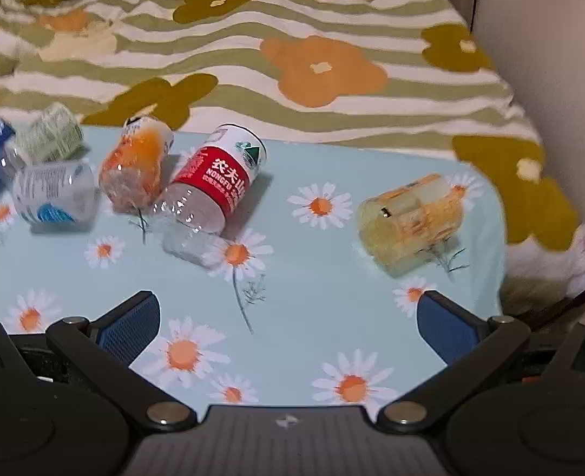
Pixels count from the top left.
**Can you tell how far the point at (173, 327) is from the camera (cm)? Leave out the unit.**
31.4

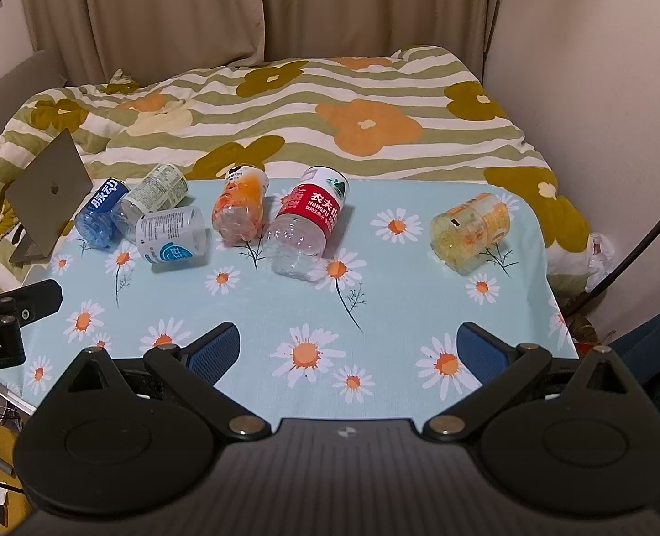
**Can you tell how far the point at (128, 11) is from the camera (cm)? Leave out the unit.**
100.6

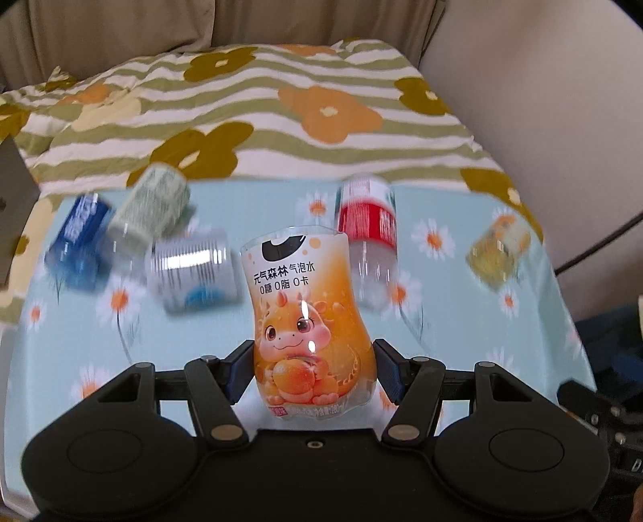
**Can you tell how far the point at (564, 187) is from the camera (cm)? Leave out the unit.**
59.0

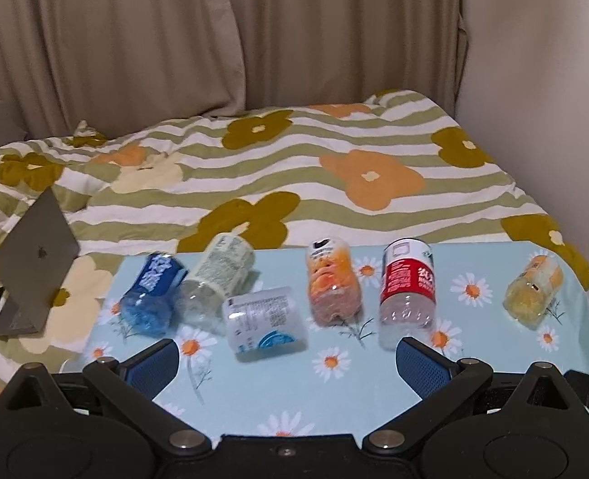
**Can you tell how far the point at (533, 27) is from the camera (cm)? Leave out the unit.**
70.3

